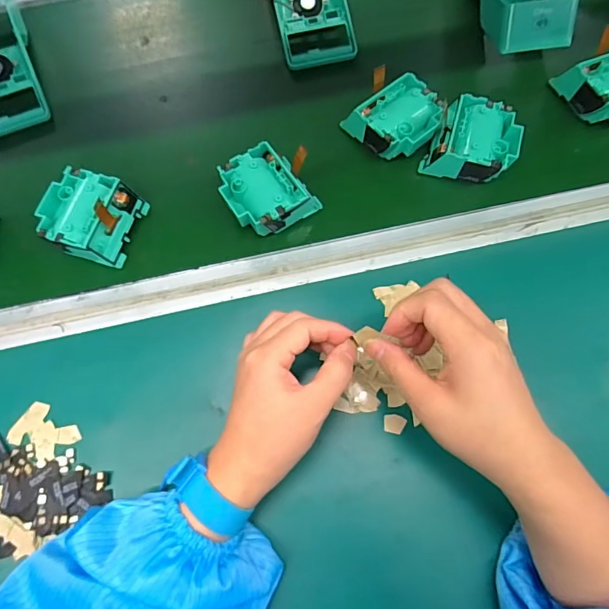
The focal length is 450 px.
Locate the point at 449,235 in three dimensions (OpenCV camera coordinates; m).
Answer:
(0.136, -0.066, 0.424)

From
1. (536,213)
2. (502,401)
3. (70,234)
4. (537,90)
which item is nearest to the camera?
(502,401)

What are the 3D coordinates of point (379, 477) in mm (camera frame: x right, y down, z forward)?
(59, 135, 364)

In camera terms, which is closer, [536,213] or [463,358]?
[463,358]

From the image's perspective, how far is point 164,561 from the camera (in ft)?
0.898

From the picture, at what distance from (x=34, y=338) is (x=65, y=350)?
0.100 feet

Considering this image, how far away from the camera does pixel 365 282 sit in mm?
412

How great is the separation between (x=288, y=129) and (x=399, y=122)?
11.8 centimetres

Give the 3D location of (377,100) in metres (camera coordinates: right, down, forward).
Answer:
(0.071, -0.199, 0.428)

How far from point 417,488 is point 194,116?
42.4 centimetres

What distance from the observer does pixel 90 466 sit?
359 mm

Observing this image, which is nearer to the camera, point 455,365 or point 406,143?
point 455,365

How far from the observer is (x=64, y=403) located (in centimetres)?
37.4

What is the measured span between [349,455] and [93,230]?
0.968 ft

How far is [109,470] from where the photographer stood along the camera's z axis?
0.360 metres

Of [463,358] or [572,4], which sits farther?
[572,4]

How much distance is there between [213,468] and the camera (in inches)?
11.91

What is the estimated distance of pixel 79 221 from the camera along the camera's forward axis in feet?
1.285

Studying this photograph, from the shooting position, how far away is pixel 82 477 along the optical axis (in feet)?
1.164

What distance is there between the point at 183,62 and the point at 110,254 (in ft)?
0.856

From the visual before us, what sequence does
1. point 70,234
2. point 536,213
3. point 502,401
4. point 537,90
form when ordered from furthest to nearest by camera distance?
point 537,90 → point 536,213 → point 70,234 → point 502,401

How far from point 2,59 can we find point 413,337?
0.535 m

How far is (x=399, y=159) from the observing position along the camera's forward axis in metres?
0.447
